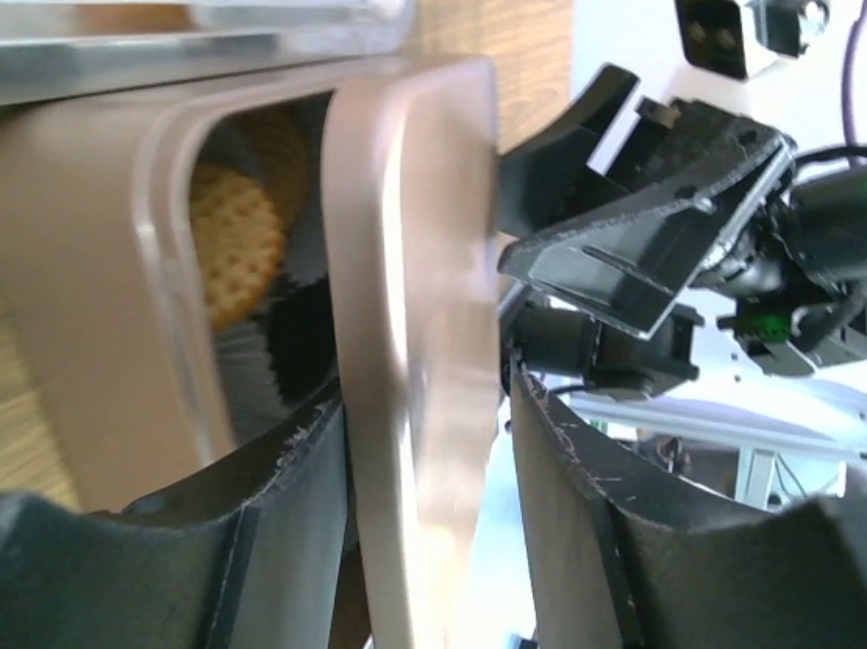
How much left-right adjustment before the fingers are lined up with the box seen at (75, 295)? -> Left 81 millimeters
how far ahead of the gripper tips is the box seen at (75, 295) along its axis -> 11 millimeters
